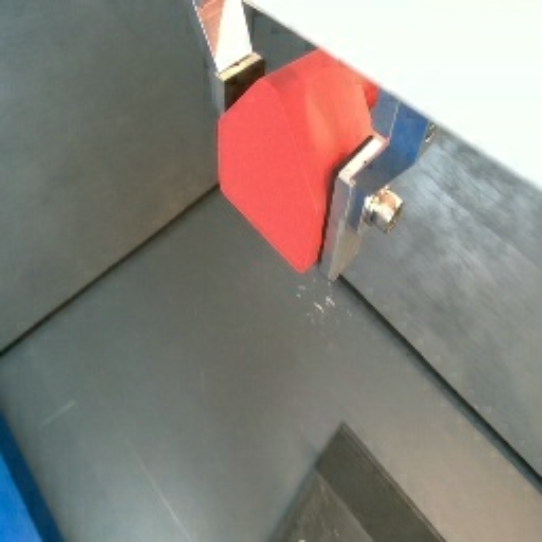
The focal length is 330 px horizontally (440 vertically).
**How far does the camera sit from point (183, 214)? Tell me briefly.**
Somewhere near 40.1 centimeters.

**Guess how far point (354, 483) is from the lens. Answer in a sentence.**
It's about 27.3 centimeters away.

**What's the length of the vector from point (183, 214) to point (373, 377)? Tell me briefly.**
Straight line: 25.7 centimeters.

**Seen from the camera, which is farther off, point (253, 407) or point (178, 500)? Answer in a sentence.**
That's point (253, 407).

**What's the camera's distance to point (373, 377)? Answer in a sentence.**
It's roughly 34.2 centimeters from the lens.

